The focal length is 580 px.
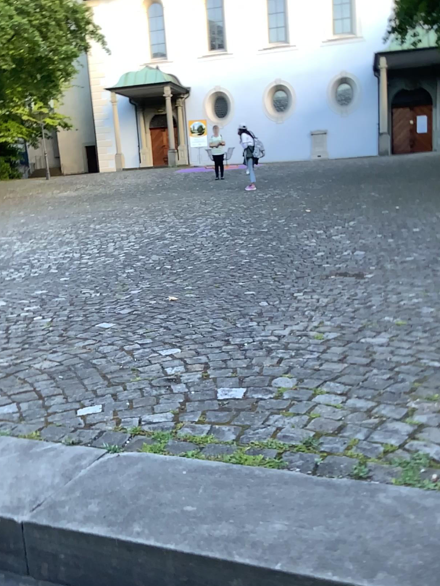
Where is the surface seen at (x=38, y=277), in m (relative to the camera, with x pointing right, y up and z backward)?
(-1.53, 0.13, -4.86)

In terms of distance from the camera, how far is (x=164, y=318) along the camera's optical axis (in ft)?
10.7

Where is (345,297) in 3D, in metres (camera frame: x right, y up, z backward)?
(0.76, -0.02, -3.48)

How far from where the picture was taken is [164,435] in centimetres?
170

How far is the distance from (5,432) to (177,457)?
2.05 feet

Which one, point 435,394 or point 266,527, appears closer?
point 266,527

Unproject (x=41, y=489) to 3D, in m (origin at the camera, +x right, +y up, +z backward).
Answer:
(-0.44, -0.48, -1.42)

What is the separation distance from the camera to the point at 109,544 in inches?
47.3

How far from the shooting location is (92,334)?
3.01 meters

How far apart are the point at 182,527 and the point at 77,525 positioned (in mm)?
239

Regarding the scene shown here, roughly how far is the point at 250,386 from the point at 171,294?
77.0 inches

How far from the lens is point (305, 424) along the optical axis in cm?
169

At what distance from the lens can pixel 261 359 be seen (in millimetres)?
2386

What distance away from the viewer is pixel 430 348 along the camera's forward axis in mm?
2315

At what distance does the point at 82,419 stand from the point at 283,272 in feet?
9.11

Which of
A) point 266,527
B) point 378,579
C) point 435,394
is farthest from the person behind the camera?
point 435,394

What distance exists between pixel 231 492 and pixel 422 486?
421 mm

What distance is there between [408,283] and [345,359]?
5.21 ft

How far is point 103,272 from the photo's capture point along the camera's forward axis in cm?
490

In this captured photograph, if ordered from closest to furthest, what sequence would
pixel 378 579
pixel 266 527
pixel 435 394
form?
1. pixel 378 579
2. pixel 266 527
3. pixel 435 394

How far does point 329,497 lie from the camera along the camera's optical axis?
4.17 ft
